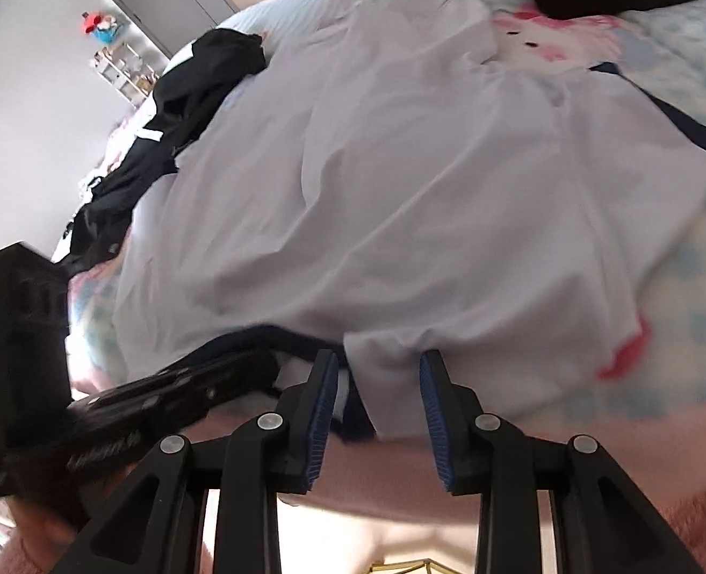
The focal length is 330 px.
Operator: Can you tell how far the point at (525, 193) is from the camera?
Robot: 11.5 cm
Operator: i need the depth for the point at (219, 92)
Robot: 42.4 cm
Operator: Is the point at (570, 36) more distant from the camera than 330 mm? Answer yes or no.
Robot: no
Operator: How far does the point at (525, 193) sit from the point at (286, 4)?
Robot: 100.9 cm
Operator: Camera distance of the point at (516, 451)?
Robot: 6.3 cm
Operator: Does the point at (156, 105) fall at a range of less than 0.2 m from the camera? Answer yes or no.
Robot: no
